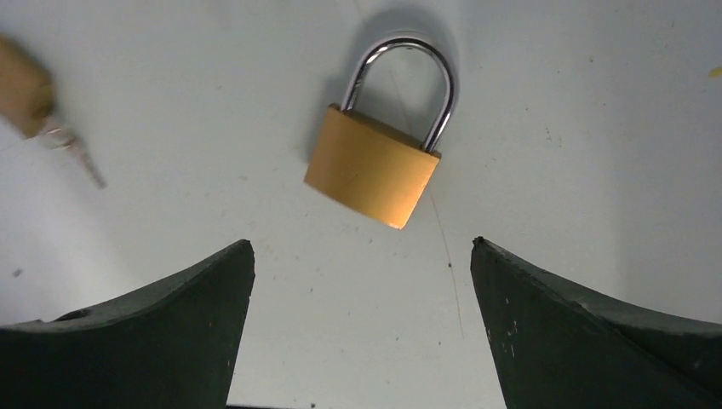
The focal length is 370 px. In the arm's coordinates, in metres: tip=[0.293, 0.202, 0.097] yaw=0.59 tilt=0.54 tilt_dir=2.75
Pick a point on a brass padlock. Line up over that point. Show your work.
Brass padlock: pixel (372, 166)
Spot straight below the gripper: (397, 192)
Error right in the image: about -0.014 m
Error up in the image: about 0.014 m
Image right, in the arm's axes = (cos(yaw), sin(yaw)) = (cos(0.59), sin(0.59)) = (0.831, 0.556)
Image up, in the arm's axes = (-sin(yaw), cos(yaw)) = (-0.556, 0.831)
Move = error right * image right + error up * image up = -0.014 * (0.831, 0.556) + 0.014 * (-0.556, 0.831) = (-0.019, 0.004) m
Target = tip + move = (0.293, 0.202) + (-0.019, 0.004) = (0.274, 0.206) m
Distance to move = sqrt((-0.019)^2 + 0.004^2) = 0.019 m
Lined up already (within 0.02 m)? 0.019 < 0.02, so yes
